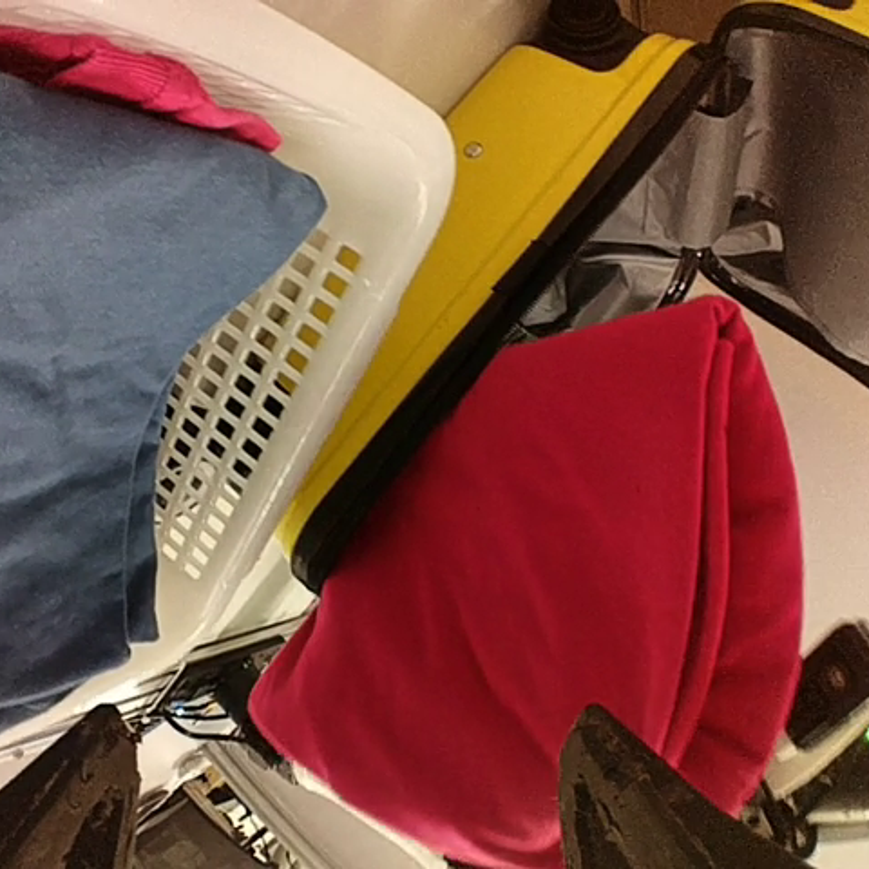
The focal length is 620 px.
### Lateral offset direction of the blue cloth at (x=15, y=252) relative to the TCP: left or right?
left

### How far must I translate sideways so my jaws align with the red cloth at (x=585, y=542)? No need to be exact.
right by 8 centimeters

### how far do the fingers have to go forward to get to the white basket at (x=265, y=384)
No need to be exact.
15 centimeters

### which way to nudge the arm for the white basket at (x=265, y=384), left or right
left

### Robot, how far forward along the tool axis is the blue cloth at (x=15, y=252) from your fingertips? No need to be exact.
5 centimeters

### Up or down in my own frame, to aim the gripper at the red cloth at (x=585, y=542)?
down

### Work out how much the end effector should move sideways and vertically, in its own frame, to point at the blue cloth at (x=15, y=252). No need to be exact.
left by 7 centimeters; up by 7 centimeters

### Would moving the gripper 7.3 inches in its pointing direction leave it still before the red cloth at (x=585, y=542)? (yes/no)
no

